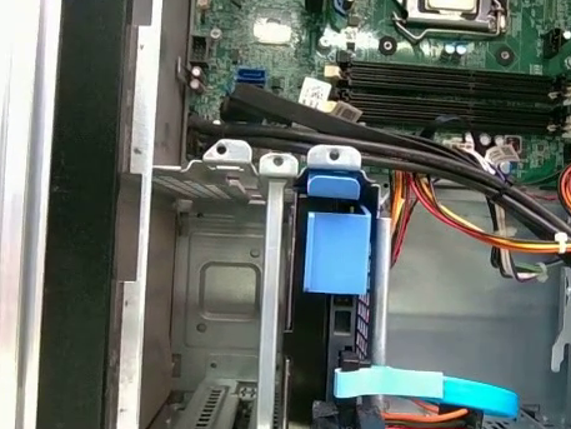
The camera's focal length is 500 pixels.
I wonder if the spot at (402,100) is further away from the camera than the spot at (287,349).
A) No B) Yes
B
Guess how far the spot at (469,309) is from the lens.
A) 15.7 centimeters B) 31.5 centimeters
B
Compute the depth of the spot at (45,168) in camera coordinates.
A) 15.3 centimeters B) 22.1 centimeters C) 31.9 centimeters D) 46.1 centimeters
C
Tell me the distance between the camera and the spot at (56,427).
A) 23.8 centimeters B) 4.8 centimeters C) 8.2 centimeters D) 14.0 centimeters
D
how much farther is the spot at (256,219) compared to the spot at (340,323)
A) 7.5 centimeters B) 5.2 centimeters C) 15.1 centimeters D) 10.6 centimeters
C
